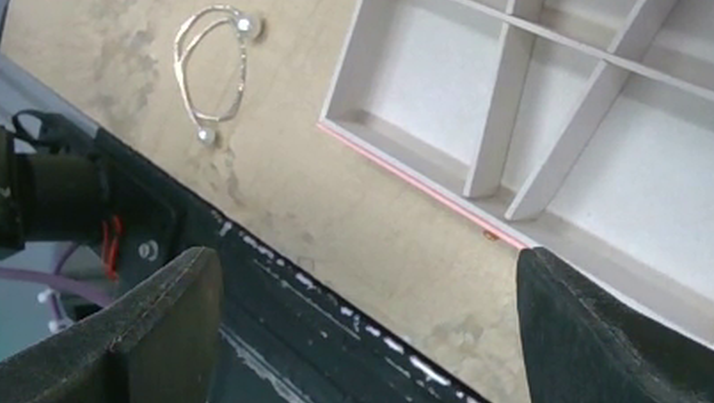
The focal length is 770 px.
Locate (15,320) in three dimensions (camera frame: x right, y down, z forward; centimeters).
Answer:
(-29.1, 10.1, 66.2)

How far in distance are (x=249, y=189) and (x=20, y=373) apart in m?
0.39

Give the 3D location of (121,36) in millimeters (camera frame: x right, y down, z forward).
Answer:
(-175, -123, 574)

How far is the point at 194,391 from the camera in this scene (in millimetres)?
128

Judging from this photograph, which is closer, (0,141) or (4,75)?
(0,141)

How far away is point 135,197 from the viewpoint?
0.54 metres

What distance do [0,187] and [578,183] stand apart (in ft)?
1.15

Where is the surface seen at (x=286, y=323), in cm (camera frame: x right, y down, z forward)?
(-4.0, 7.0, 44.8)

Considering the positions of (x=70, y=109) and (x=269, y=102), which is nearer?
(x=269, y=102)

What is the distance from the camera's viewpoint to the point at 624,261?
31.3 cm

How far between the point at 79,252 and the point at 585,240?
15.80 inches

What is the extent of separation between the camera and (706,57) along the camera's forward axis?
290 millimetres

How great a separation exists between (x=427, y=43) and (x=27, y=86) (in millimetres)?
433

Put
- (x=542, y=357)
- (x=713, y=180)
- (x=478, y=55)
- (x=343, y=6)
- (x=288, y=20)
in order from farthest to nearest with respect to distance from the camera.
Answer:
(x=288, y=20) → (x=343, y=6) → (x=478, y=55) → (x=713, y=180) → (x=542, y=357)

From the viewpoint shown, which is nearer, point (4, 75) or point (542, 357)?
point (542, 357)

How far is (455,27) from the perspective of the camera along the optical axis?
1.204 feet

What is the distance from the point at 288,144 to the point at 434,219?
0.373 feet

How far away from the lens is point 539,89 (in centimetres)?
33.6

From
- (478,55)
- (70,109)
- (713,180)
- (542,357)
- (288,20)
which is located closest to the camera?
(542,357)

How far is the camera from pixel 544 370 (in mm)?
125

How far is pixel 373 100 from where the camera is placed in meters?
0.40

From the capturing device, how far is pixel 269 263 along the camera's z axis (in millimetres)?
462

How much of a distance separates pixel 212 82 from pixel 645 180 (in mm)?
294
